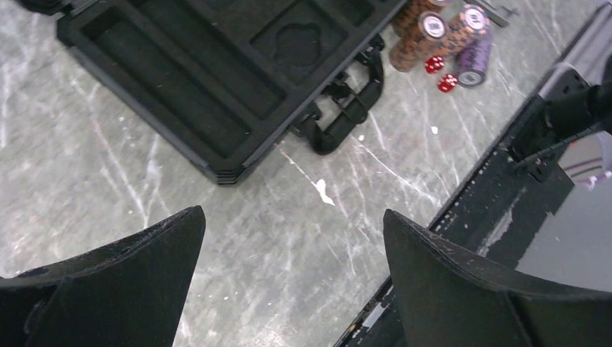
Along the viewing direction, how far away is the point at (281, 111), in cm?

31.8 cm

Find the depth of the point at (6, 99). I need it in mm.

308 mm

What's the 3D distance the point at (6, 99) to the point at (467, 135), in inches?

20.5 in

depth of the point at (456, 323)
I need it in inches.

3.0 in

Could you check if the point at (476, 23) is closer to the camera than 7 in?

nope

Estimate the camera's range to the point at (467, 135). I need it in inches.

17.3 in

